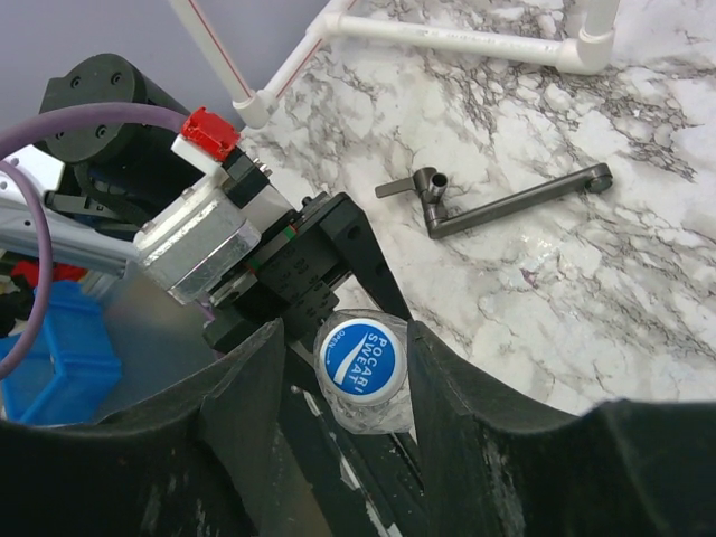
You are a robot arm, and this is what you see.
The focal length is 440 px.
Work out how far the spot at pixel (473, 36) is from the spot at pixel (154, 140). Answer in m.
0.443
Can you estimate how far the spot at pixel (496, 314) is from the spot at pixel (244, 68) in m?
0.563
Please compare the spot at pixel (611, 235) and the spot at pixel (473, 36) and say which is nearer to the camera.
spot at pixel (611, 235)
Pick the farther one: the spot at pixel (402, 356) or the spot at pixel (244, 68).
spot at pixel (244, 68)
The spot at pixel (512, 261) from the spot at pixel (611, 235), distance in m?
0.097
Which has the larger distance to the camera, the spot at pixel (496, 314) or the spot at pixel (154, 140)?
spot at pixel (496, 314)
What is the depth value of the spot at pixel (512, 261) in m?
0.474
